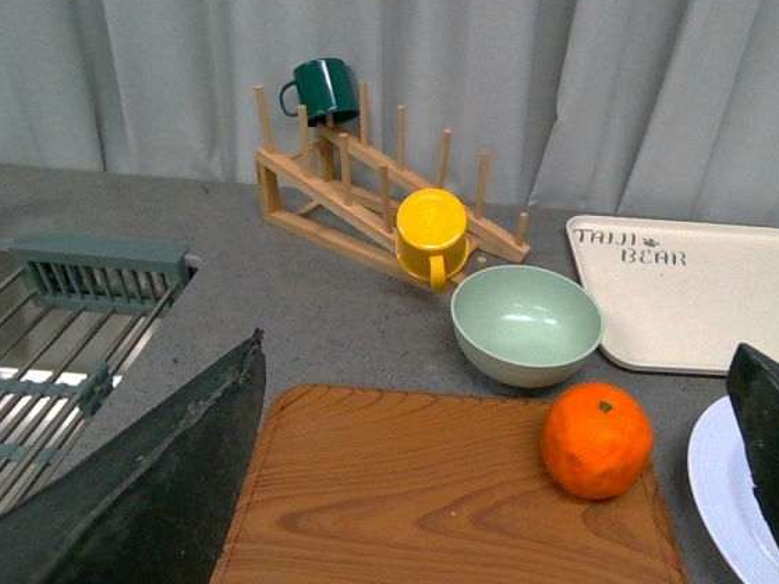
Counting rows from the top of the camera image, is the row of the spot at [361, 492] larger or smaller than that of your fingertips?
larger
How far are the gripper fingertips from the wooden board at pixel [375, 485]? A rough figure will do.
13 inches
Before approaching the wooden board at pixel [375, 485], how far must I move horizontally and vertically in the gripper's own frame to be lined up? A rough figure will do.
left: 2 inches, then down: 10 inches
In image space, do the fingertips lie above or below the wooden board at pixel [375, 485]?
above
